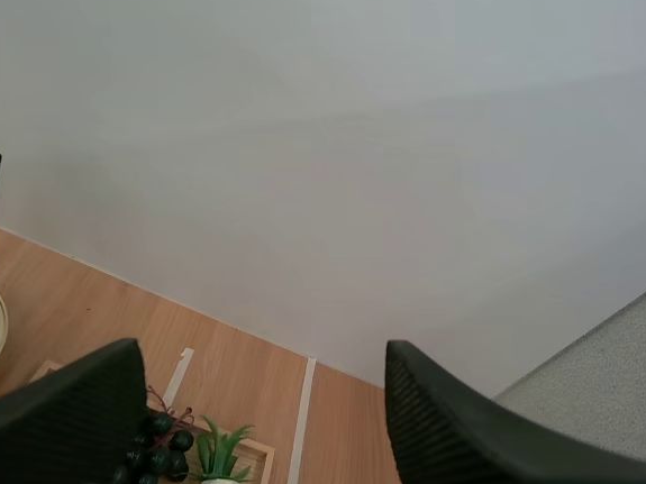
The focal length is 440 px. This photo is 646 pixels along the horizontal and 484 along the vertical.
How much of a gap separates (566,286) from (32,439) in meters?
0.527

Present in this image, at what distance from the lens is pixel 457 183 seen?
0.422 meters

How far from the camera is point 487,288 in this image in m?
0.501

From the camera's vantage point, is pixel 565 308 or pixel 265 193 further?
pixel 565 308

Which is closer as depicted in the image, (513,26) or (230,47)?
(513,26)

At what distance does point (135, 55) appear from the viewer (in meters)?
0.380

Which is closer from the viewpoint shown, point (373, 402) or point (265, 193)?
point (265, 193)

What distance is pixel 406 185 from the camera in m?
0.430

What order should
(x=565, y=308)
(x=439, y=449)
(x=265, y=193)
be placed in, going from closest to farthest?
(x=439, y=449)
(x=265, y=193)
(x=565, y=308)

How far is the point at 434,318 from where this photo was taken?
54.1 cm

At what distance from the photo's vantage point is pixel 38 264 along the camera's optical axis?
20.83 inches

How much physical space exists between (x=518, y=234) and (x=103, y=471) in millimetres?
440

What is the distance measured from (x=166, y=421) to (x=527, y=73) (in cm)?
45.1

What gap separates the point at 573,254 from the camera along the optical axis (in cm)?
46.0

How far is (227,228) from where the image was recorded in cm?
49.1

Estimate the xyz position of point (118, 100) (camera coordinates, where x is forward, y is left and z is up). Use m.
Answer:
(0.409, 0.196, 0.136)

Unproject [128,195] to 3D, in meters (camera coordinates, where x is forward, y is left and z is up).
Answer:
(0.480, 0.217, 0.052)

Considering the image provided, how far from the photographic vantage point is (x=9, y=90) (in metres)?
0.417

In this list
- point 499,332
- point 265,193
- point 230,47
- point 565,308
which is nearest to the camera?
point 230,47

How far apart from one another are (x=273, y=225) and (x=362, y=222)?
0.097 m

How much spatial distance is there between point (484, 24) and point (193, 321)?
0.470 metres

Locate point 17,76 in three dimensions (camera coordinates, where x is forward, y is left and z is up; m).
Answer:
(0.407, 0.294, 0.159)

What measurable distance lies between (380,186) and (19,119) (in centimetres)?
37.6
